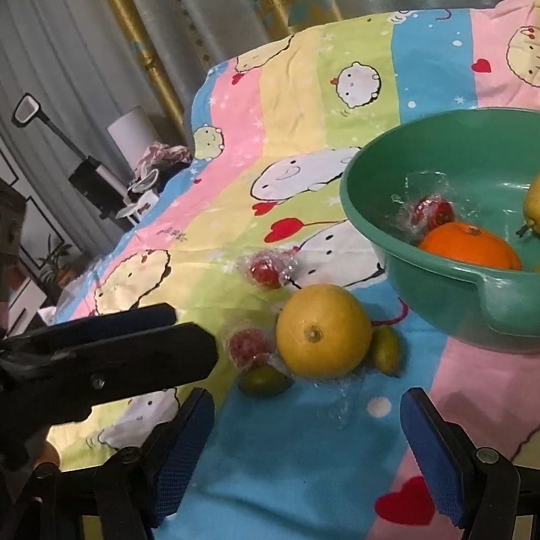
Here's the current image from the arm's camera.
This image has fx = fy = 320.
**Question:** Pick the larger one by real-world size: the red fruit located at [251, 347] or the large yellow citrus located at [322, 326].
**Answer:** large yellow citrus

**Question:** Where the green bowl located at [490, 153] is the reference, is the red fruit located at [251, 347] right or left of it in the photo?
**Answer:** left

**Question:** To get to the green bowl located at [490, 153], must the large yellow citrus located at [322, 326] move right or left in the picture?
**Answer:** right

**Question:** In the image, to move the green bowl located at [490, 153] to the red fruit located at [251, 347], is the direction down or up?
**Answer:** down

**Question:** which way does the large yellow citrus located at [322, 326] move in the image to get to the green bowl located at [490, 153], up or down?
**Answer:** up

